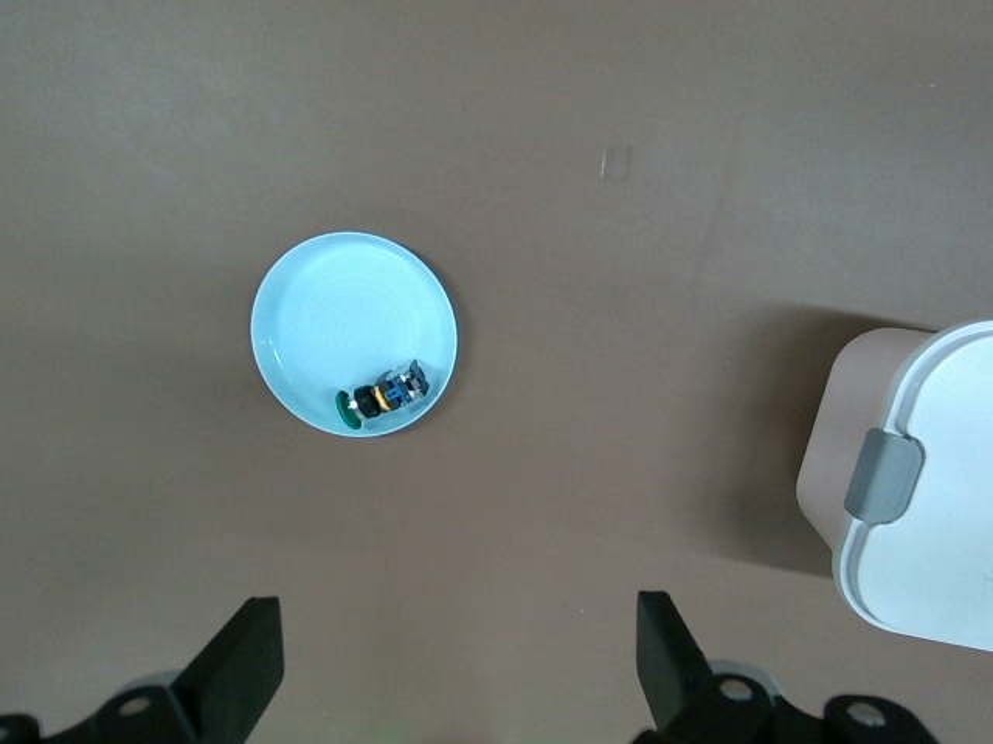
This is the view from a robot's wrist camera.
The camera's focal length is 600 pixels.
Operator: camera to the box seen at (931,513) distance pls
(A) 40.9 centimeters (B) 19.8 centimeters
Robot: A
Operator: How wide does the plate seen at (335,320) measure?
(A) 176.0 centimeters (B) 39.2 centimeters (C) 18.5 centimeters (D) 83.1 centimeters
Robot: C
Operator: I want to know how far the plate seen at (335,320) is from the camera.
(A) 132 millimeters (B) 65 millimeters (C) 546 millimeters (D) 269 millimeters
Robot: C
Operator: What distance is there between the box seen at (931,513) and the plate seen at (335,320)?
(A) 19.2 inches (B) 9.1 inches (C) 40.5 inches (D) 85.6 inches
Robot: A
